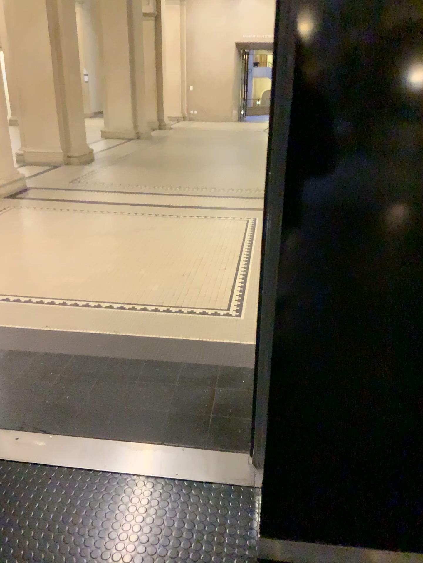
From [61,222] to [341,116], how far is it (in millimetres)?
4405

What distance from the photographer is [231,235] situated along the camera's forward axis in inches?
180

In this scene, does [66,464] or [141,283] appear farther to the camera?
[141,283]

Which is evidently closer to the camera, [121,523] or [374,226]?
[374,226]

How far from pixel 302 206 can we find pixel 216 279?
2494 mm

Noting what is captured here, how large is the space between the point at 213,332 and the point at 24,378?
1.07 metres

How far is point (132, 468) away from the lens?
1.81m

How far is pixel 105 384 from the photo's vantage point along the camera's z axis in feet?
7.54

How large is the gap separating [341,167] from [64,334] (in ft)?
7.07

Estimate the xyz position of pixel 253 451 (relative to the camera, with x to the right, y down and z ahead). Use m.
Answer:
(0.17, 0.68, 1.81)

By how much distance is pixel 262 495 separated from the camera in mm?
1490

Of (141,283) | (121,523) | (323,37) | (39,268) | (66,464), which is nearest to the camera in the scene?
(323,37)

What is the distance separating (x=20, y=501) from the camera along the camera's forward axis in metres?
1.67

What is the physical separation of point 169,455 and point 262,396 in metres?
0.54

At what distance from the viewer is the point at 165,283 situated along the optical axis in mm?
3479

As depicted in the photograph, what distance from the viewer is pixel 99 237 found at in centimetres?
450

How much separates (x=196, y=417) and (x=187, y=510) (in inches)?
18.6

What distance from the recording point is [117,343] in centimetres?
267

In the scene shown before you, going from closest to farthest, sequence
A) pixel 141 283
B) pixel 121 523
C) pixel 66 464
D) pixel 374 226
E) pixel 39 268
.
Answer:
pixel 374 226
pixel 121 523
pixel 66 464
pixel 141 283
pixel 39 268

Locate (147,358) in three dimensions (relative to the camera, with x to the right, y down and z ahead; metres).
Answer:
(-0.34, 0.45, 2.54)

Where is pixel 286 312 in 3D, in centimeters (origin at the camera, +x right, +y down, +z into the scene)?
(19, 9, 114)

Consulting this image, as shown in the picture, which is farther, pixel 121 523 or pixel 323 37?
pixel 121 523

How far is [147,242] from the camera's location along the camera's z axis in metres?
4.38
